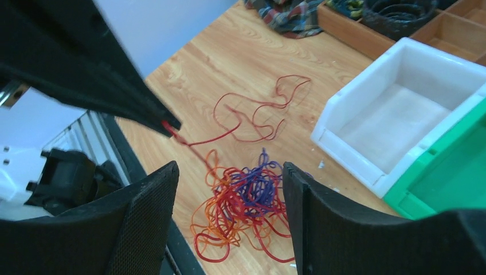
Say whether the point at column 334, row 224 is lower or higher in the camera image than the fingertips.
In the camera image, the point at column 334, row 224 appears lower than the fingertips.
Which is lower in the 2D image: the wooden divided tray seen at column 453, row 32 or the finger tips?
The finger tips are lower in the 2D image.
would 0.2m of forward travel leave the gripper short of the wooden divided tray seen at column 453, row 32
yep
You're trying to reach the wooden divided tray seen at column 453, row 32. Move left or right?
Right, I think.
